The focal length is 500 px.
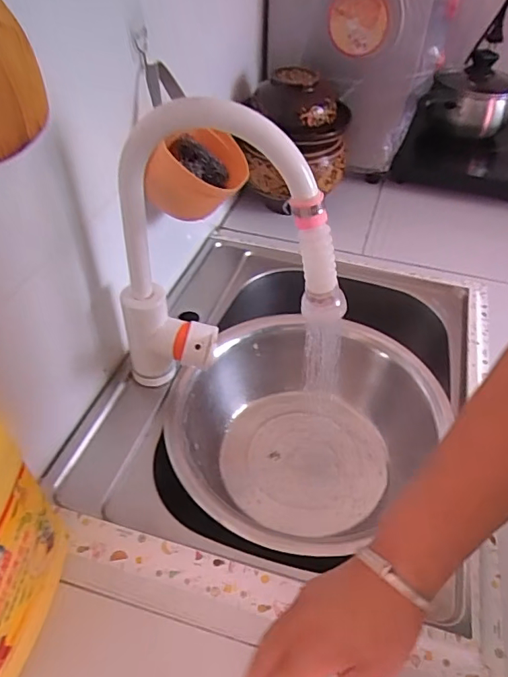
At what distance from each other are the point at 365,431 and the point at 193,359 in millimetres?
280

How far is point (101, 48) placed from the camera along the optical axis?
0.520m

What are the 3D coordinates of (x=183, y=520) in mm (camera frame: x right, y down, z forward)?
(-69, 179, 485)

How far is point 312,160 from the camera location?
0.813 meters

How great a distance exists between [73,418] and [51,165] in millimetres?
283

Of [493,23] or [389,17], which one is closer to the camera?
[389,17]

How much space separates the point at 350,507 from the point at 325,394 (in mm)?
174

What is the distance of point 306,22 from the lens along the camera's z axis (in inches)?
35.57

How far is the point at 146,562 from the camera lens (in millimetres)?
455

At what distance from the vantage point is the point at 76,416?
0.577 metres

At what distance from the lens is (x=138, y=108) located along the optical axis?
1.912ft

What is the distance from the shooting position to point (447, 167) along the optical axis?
98.5cm

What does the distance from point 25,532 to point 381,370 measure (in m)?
0.444

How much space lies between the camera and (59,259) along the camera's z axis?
18.81 inches

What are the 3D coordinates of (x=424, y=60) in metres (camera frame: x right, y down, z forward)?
(0.288, -0.467, 0.842)

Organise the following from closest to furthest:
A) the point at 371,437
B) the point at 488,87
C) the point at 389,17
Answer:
the point at 371,437
the point at 389,17
the point at 488,87

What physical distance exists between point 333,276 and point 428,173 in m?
0.670

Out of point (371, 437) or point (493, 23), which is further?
point (493, 23)

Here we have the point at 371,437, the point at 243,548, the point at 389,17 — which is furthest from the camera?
the point at 389,17

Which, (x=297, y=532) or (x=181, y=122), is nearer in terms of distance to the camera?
(x=181, y=122)

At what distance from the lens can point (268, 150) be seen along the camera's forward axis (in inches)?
15.24

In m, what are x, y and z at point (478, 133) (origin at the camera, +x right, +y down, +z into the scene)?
(0.459, -0.420, 1.017)

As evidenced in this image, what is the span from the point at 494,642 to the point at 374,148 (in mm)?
822
